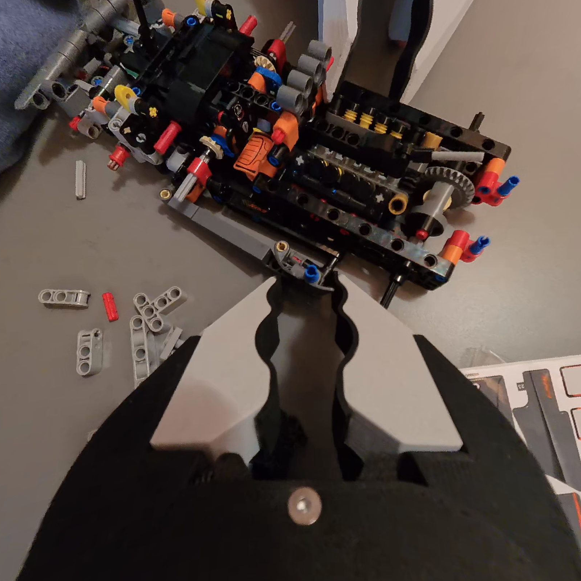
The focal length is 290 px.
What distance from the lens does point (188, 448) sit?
0.062 metres

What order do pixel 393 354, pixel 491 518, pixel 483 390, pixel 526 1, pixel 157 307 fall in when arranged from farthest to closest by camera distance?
1. pixel 526 1
2. pixel 157 307
3. pixel 483 390
4. pixel 393 354
5. pixel 491 518

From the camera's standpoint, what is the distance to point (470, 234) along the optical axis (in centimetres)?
15.2

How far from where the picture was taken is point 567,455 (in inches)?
4.75

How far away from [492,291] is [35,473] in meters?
0.247

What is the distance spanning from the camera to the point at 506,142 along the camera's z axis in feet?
0.532

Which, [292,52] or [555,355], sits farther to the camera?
[292,52]

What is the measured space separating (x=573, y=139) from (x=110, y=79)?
258mm

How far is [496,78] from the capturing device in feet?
0.567

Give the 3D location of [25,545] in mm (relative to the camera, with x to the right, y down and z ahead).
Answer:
(-126, 122, 140)

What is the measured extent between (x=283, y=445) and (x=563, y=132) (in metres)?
0.227

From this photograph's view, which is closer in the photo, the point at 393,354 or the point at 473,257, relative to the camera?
the point at 393,354

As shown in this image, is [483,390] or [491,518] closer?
[491,518]

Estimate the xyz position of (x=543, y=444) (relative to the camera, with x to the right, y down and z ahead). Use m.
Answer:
(0.116, 0.071, 0.123)

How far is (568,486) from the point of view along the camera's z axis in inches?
4.65

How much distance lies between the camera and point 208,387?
0.075m

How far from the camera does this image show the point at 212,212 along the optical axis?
0.172 m

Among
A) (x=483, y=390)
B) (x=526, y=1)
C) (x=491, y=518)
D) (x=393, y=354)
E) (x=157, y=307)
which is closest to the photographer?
(x=491, y=518)

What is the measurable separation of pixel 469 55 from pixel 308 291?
179mm

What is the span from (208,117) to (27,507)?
0.678 feet

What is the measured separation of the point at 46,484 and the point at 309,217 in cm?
18.3

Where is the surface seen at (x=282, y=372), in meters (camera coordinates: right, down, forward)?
(-0.004, 0.042, 0.147)

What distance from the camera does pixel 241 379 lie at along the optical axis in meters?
0.077
